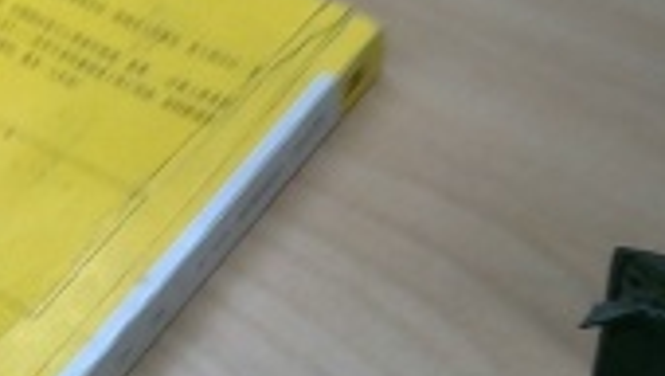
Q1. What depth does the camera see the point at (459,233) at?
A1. 18.5 cm

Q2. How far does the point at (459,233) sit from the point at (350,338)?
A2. 3.4 cm

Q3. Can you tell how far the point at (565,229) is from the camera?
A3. 18.6 cm

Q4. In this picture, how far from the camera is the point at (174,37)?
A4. 19.9 cm

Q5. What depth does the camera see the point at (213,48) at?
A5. 19.7 cm

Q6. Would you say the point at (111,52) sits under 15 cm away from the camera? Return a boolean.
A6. False

